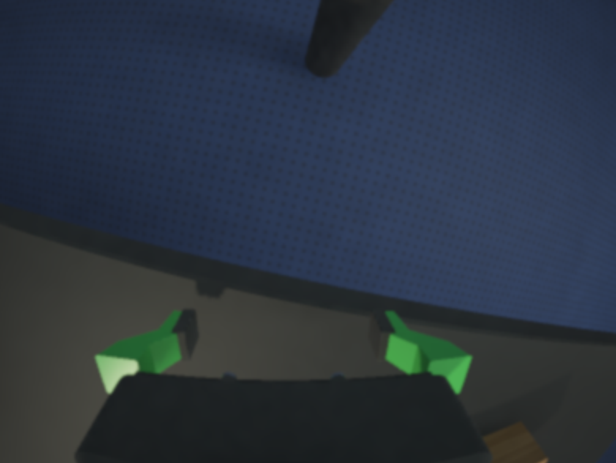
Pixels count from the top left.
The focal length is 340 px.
- Could you check if the spot at pixel (98, 84) is closer to the camera than 30 centimeters? (yes/no)
- no
- Checking: how far is the spot at pixel (253, 166) from the spot at pixel (82, 315)?
- roughly 68.2 centimeters
- depth from camera for the spot at pixel (82, 315)
- roughly 15.2 centimeters
- Length of the straight line joining the spot at pixel (184, 139) and the spot at pixel (98, 84)?
- roughly 30.1 centimeters
- Which of the spot at pixel (184, 139) and the spot at pixel (383, 266) is at the greater distance from the camera?
- the spot at pixel (383, 266)
- Depth to the spot at pixel (253, 166), please.
- roughly 80.2 centimeters
